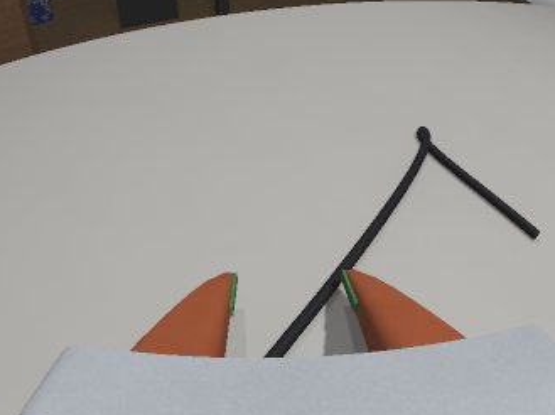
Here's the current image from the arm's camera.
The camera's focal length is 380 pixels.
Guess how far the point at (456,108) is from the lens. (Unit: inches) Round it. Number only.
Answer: 11
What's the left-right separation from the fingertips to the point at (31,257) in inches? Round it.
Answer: left by 5
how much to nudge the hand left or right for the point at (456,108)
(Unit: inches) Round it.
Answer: right by 6
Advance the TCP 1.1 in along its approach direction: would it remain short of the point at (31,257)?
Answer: No.
